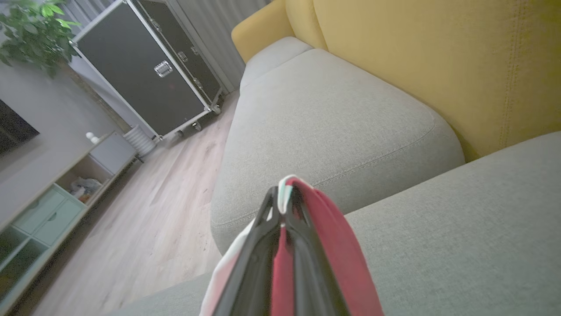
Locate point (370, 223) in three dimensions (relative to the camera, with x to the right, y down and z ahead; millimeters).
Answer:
(110, 59, 266)

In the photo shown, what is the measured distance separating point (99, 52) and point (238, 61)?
163.4 cm

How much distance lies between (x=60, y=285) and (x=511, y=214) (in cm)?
225.0

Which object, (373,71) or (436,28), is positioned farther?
(373,71)

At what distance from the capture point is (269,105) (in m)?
0.776

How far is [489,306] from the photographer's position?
154 millimetres

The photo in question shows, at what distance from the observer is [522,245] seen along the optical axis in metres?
0.172

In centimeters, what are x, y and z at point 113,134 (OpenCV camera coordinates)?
(-190.7, -47.1, 241.1)

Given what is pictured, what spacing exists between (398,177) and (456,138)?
0.441 ft

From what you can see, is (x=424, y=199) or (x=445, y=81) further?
(x=445, y=81)

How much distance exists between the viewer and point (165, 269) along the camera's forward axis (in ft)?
3.253

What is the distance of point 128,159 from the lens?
8.111 ft

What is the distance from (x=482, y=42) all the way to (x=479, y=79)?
0.057 m

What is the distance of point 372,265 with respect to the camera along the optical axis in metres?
0.221

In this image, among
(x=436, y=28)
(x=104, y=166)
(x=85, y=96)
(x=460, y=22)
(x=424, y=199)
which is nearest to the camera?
(x=424, y=199)

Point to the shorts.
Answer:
(342,245)

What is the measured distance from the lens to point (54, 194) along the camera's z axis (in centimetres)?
167.1

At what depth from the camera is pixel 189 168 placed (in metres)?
1.771
